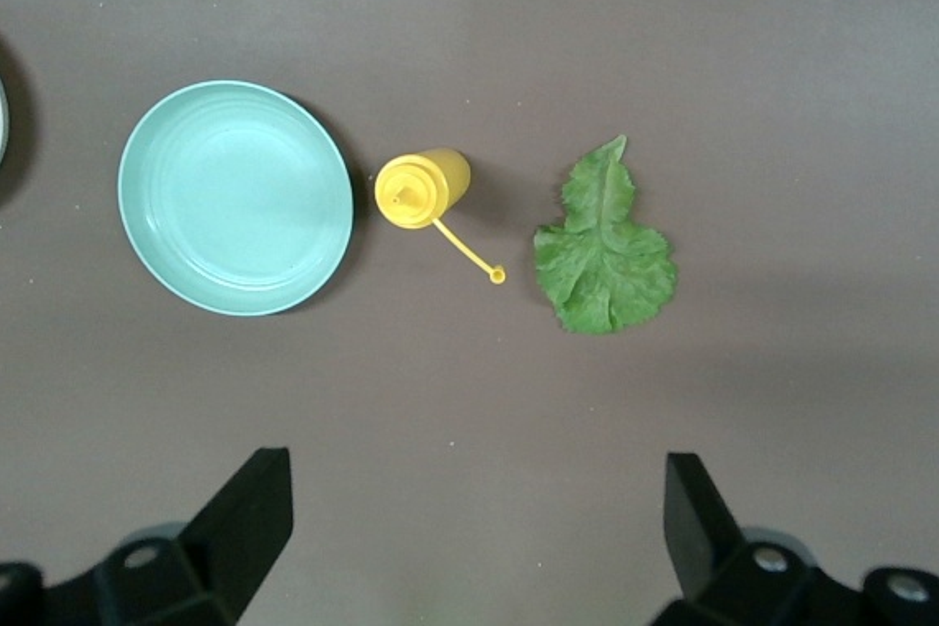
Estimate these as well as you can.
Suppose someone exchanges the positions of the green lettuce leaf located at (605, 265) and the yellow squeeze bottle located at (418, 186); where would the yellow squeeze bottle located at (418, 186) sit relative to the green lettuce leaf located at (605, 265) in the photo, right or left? Right
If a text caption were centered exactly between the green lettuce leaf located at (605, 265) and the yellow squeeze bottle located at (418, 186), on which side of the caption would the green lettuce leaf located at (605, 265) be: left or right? Right
